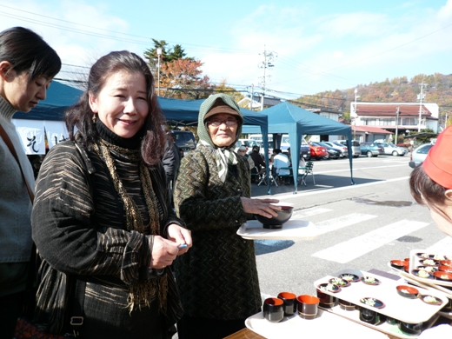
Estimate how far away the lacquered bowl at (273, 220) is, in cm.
142.0
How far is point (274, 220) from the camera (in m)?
1.380
